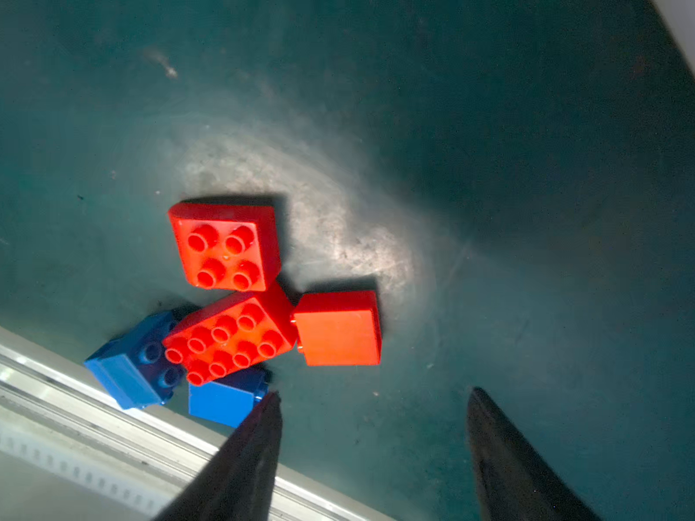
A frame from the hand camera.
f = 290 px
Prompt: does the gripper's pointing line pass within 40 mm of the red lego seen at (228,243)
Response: No.

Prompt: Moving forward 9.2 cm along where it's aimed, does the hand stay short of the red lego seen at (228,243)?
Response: No.

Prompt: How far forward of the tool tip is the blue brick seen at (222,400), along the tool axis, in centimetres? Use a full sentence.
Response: The forward distance from the fingertips along the tool axis to the blue brick seen at (222,400) is 5.3 cm.

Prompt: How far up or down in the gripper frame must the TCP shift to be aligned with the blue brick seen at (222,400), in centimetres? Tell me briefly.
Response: Go 6.0 cm down.

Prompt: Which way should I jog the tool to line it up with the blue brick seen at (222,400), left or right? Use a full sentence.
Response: To grasp the blue brick seen at (222,400), the jaws have to slide left.

